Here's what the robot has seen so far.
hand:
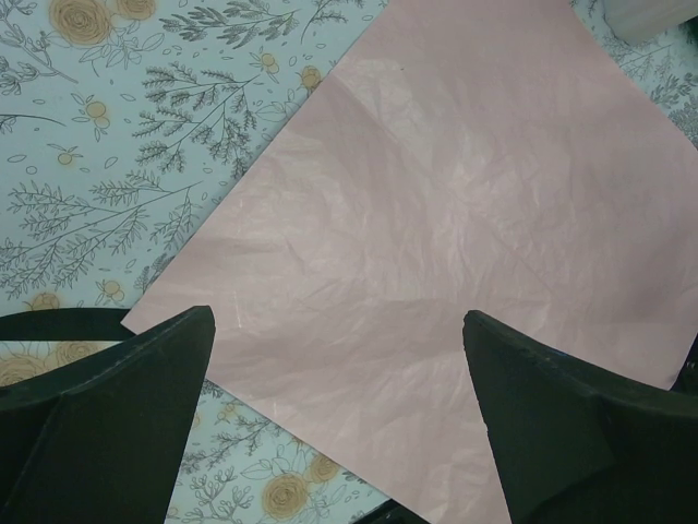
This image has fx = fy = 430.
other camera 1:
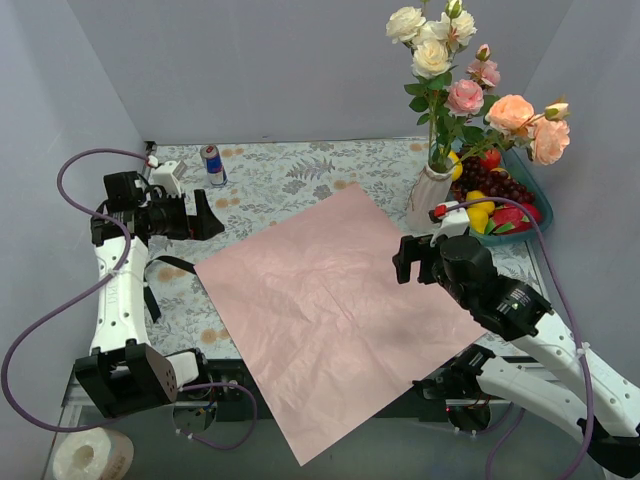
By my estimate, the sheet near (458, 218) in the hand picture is 16.5 inches from the camera.
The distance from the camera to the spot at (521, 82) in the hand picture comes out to 17.7 inches.
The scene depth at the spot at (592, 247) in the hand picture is 19.1 inches.
